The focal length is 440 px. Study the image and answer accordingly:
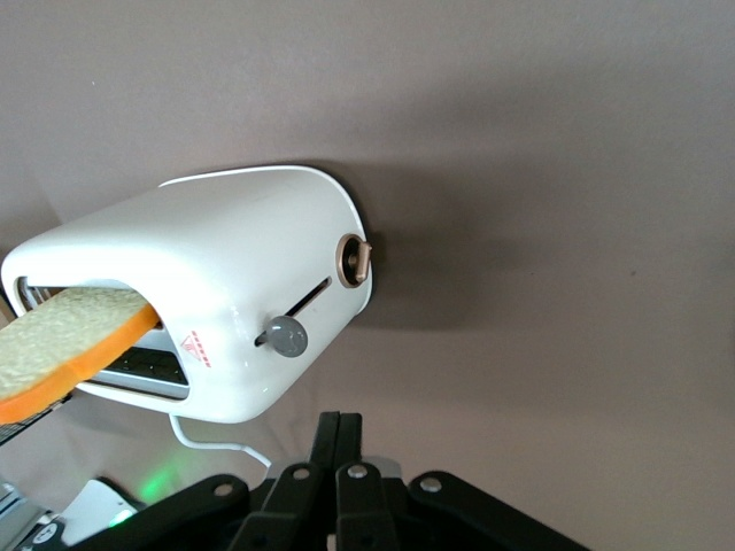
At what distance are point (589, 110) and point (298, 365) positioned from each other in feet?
0.75

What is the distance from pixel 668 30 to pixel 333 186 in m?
0.21

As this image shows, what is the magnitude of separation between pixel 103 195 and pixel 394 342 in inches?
13.76

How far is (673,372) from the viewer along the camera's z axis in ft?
0.98

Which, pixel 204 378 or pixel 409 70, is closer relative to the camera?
pixel 204 378

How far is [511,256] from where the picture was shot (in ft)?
1.02

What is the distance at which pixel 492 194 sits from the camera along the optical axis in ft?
0.97

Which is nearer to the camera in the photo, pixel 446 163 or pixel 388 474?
pixel 388 474

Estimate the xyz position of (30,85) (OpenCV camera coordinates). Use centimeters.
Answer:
(-34.4, -19.3, 44.2)

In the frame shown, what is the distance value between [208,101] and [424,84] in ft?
0.60

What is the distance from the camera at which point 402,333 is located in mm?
383

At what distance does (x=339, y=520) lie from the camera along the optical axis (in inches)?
3.41

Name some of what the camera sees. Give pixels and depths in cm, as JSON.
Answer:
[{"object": "beige knob", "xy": [353, 261], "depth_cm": 31.5}, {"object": "button", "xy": [285, 336], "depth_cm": 23.0}, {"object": "toaster", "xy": [218, 287], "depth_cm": 22.6}]

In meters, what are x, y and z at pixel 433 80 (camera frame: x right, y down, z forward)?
(0.039, -0.124, 0.279)

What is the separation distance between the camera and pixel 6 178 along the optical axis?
0.54 metres

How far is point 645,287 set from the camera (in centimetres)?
28.1

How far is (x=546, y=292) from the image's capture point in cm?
31.1

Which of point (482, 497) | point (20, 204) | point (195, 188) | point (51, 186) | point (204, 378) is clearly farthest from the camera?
point (20, 204)
